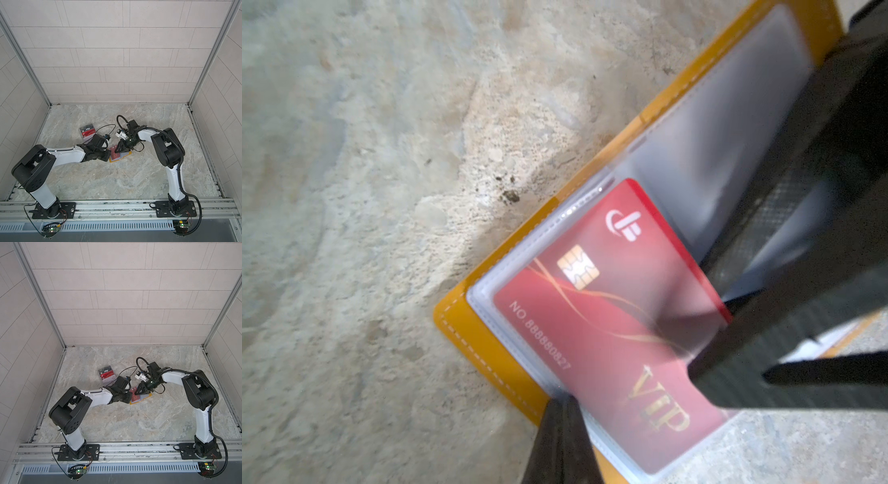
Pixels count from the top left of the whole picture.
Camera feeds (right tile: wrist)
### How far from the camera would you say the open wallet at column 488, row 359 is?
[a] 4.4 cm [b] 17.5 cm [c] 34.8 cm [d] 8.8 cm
d

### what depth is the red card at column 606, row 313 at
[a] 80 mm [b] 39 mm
a

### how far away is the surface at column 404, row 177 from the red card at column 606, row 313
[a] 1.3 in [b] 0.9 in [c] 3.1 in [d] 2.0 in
c

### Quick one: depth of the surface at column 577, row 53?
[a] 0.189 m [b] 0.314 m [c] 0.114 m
c

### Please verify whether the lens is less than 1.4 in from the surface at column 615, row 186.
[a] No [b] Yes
a

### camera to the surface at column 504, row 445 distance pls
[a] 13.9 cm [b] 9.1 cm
b

